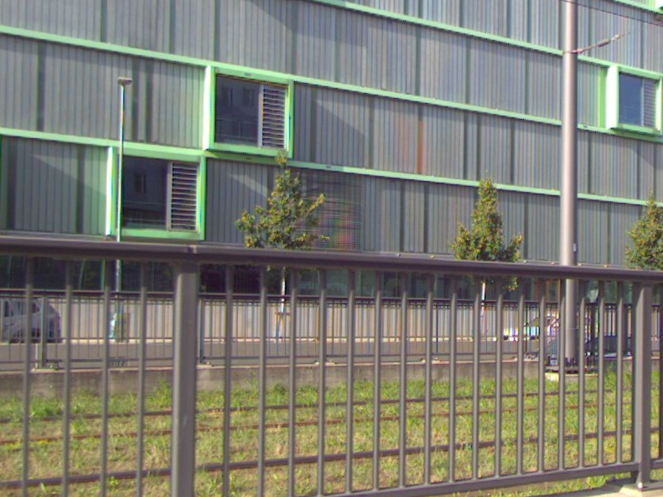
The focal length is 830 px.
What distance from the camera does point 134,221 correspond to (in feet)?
109

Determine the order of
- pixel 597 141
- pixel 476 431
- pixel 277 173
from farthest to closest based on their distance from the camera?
pixel 597 141, pixel 277 173, pixel 476 431

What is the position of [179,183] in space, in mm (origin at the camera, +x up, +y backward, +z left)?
(2486, -33950, 5971)

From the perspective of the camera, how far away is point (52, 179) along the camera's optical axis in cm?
3257

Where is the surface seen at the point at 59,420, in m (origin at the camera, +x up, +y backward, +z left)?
(-1.69, -8.66, 2.73)

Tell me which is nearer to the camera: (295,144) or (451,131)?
(295,144)

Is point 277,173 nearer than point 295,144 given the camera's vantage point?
Yes

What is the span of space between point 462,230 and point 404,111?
7.89 meters

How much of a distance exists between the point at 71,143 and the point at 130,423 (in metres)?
26.4

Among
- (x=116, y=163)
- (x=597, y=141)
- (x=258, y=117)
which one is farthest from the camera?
(x=597, y=141)

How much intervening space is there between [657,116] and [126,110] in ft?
95.8

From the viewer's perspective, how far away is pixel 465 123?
41080 millimetres

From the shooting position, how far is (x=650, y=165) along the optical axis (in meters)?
46.1

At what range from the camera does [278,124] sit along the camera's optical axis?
1428 inches

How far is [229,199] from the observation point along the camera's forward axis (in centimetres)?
3558

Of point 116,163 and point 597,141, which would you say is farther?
point 597,141

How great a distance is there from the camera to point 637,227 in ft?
128

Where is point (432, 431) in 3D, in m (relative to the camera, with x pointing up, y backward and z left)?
(-1.74, -8.05, -1.02)

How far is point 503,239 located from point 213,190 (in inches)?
487

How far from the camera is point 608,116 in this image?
44.3 meters

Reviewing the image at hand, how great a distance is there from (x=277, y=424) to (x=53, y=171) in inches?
1051

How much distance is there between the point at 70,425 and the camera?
27.5 feet

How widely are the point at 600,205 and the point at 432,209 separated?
1103 centimetres
